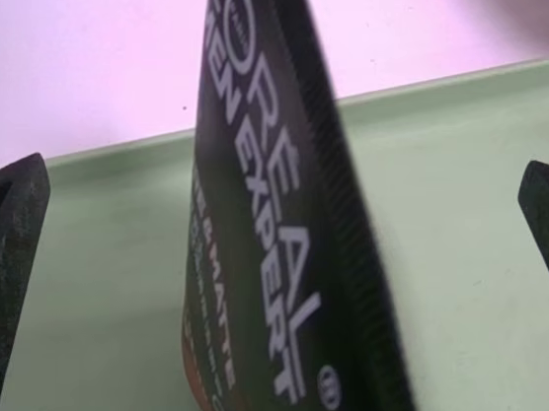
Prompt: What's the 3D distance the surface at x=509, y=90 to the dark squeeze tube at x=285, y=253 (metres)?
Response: 0.168

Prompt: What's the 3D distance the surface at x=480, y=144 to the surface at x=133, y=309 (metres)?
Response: 0.118

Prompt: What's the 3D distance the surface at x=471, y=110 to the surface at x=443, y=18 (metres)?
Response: 0.043

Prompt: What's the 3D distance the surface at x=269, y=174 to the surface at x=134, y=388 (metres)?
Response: 0.119

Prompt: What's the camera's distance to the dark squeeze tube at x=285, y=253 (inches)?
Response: 2.5

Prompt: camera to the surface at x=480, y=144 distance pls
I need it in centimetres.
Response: 20.4

